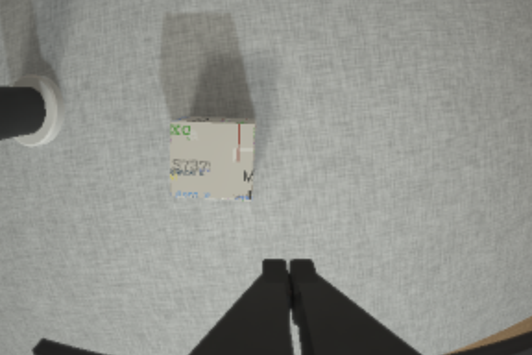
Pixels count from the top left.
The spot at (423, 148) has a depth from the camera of 15 inches.
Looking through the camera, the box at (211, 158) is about 12 inches away.
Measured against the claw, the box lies left.
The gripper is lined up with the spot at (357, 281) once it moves 4 inches right and 6 inches down.
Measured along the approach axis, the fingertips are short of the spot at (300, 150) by 10 inches.
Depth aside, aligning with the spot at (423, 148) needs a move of 7 inches right and 0 inches up.
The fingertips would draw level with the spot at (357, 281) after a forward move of 10 inches.
